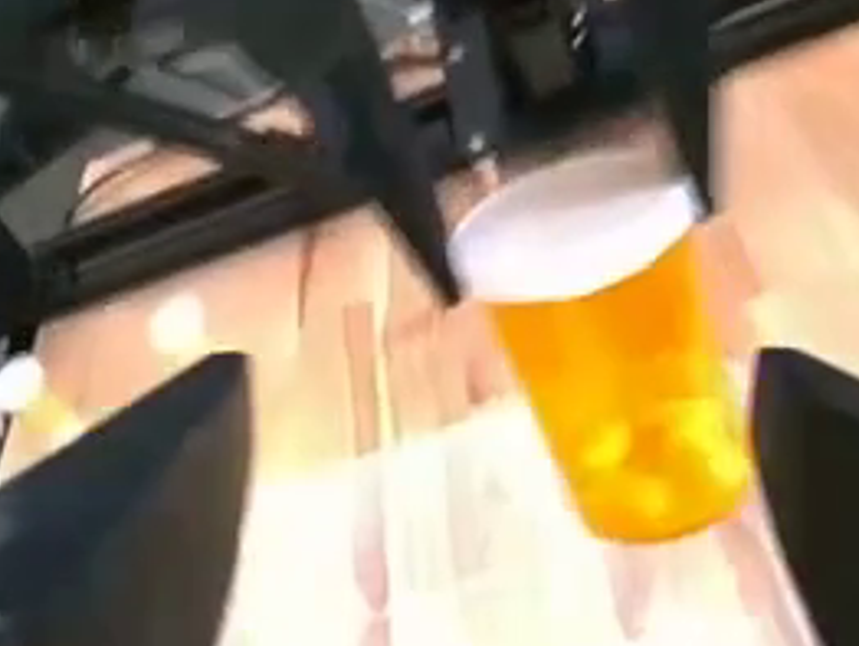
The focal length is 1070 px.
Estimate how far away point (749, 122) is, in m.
0.56
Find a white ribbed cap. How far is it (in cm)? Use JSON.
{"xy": [578, 224], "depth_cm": 19.5}
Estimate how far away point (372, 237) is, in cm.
60.8
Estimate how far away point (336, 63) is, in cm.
18.4
